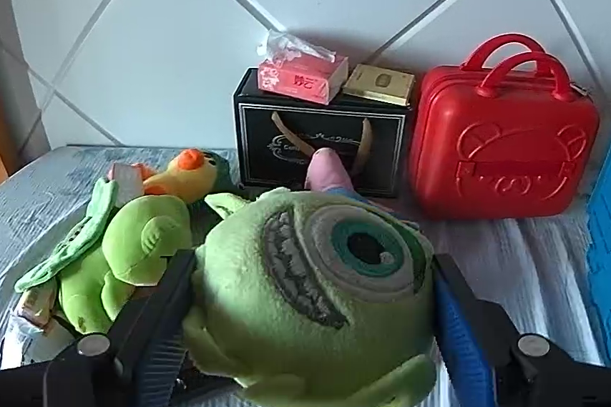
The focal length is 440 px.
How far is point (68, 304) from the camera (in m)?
0.452
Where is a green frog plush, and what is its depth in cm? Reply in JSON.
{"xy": [125, 257], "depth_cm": 44.5}
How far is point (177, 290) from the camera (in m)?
0.096
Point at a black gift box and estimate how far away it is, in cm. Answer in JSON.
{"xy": [322, 135], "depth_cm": 69.3}
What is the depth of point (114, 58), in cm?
77.9
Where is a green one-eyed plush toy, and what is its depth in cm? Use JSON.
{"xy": [318, 300], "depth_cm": 9.2}
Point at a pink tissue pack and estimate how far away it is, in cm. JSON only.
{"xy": [304, 74], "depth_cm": 63.6}
